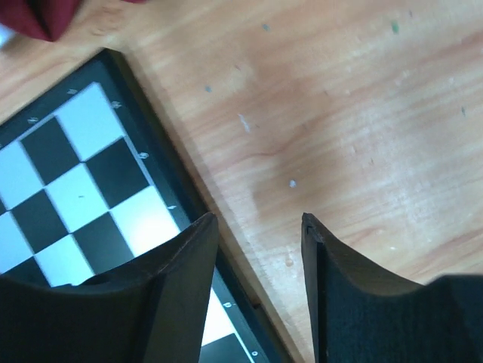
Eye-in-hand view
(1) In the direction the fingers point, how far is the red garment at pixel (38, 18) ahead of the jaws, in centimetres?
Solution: About 11.0 centimetres
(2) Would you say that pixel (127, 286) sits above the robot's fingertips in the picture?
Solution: No
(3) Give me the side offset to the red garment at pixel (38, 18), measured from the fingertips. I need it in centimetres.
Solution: Left: 13.0 centimetres
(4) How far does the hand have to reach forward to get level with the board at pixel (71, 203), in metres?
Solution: About 0.031 metres
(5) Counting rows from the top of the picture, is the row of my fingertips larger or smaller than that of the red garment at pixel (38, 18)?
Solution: Larger
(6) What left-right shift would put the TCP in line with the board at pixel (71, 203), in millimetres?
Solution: Left: 113 millimetres
